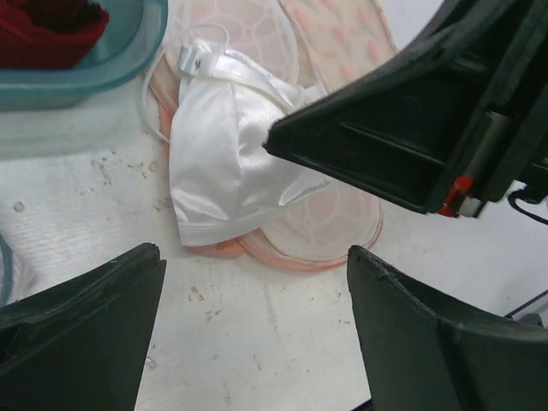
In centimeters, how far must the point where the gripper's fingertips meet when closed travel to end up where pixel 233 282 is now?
17.7

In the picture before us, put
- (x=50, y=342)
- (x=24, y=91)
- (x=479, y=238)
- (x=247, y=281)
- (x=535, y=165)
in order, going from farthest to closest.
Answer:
(x=479, y=238), (x=247, y=281), (x=24, y=91), (x=535, y=165), (x=50, y=342)

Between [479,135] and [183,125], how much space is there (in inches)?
7.27

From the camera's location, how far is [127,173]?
0.293m

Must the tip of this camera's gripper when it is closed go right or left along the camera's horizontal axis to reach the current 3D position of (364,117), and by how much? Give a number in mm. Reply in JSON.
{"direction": "right", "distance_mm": 48}

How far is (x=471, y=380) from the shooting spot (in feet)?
0.189

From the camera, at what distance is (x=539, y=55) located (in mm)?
144

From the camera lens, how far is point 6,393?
61mm

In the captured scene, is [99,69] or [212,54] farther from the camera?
[212,54]

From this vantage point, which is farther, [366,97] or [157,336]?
[157,336]

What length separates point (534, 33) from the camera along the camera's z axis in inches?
5.36

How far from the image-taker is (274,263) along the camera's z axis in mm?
338

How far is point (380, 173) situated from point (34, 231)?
23.2 centimetres

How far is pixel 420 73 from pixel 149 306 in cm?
13.9

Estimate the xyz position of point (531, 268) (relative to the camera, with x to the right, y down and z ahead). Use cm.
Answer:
(39.0, 9.5, 56.4)

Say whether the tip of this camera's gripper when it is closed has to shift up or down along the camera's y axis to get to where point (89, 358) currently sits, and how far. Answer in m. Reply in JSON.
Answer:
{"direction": "down", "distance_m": 0.018}

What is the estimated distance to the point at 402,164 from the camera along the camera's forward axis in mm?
170

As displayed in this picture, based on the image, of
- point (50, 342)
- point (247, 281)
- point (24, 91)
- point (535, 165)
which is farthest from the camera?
point (247, 281)

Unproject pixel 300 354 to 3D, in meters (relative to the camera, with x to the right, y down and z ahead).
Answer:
(0.024, 0.136, 0.335)

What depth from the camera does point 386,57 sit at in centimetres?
49.4

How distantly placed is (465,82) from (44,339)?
0.545ft

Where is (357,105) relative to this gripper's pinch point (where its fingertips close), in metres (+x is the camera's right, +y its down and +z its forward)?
(0.045, -0.062, 0.014)

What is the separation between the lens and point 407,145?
0.165 meters

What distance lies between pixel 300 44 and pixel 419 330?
1.224 feet

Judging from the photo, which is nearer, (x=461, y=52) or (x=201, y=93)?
(x=461, y=52)

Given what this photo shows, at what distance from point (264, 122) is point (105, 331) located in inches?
7.59

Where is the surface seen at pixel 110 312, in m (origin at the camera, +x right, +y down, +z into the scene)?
(-0.045, 0.029, 0.099)
